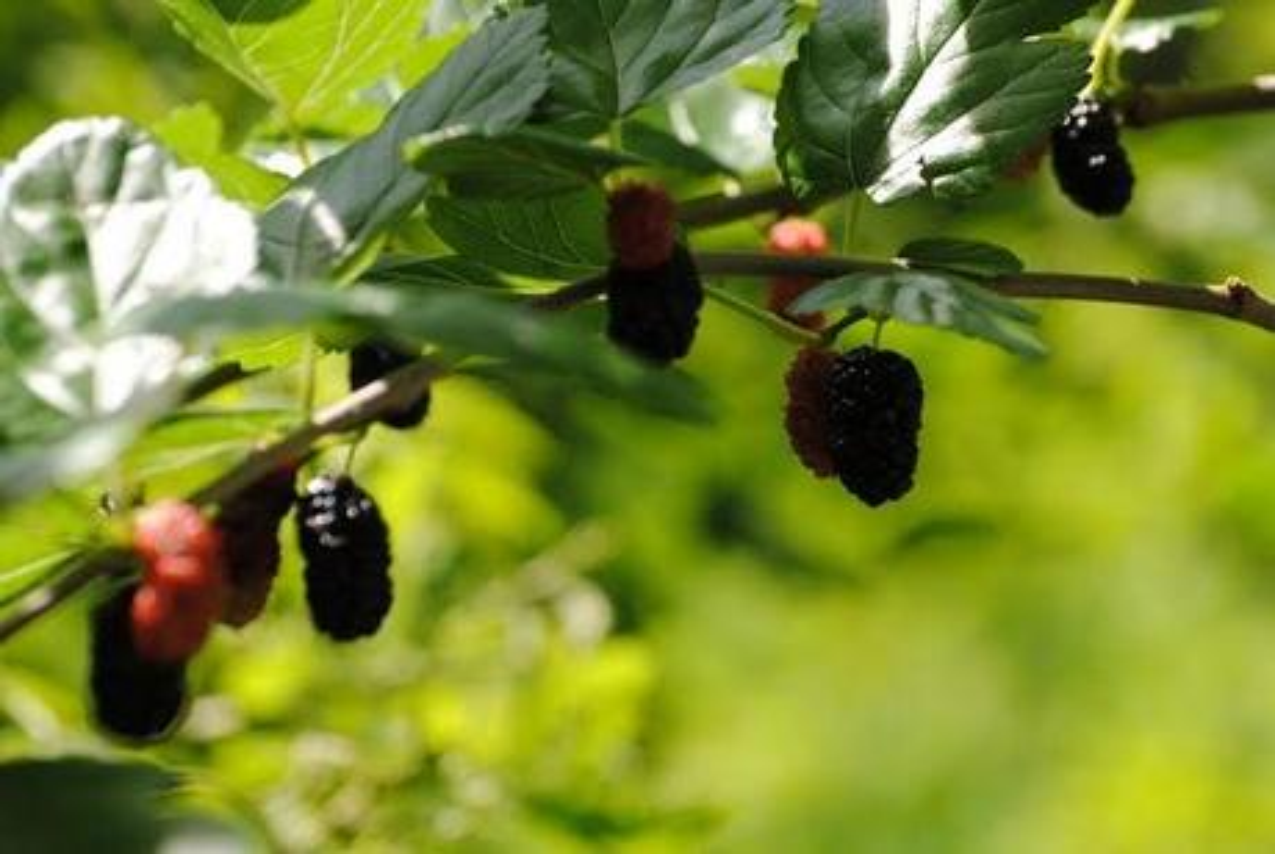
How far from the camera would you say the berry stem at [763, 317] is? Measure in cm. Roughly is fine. 53 cm.
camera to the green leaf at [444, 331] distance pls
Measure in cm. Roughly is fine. 42 cm.
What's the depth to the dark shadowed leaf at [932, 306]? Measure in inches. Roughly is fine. 19 in.
